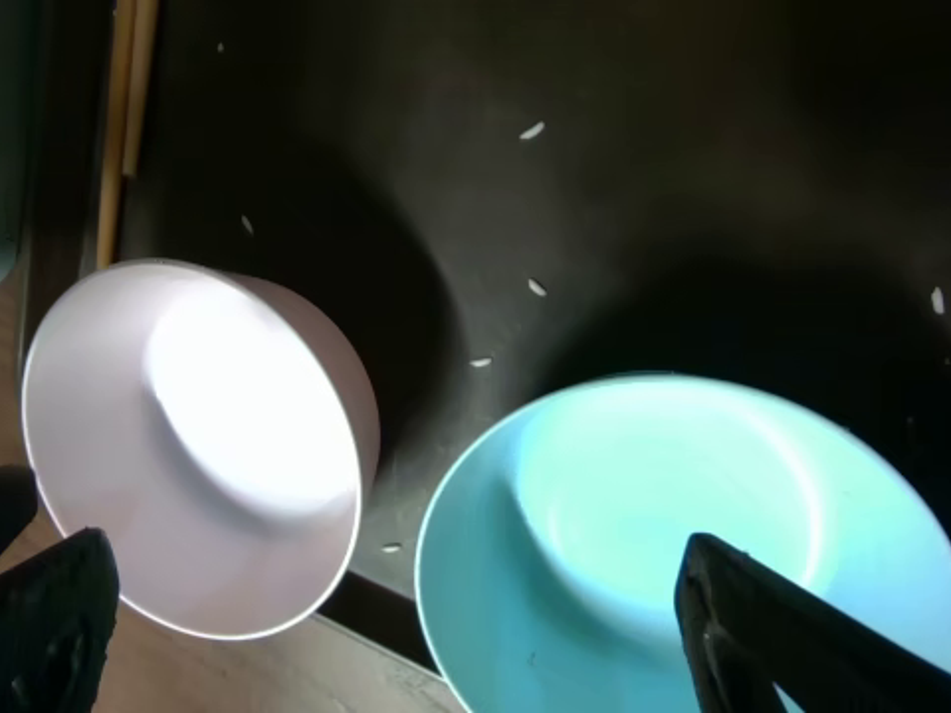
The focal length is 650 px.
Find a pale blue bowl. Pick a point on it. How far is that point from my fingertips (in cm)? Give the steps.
Where the fingertips would meet: pixel (387, 589), depth: about 9.5 cm
Pale blue bowl: pixel (638, 462), depth: about 18.8 cm
Forward = object depth - fingertip depth = 18.8 - 9.5 = 9.3 cm
Right of the fingertips: about 7.4 cm
Down from the fingertips: about -0.3 cm
Total distance = sqrt(forward^2 + right^2 + down^2) = sqrt(9.3^2 + 7.4^2 + (-0.3)^2) = 11.9 cm
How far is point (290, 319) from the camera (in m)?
0.17
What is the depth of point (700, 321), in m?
0.18
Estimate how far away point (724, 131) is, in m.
0.17
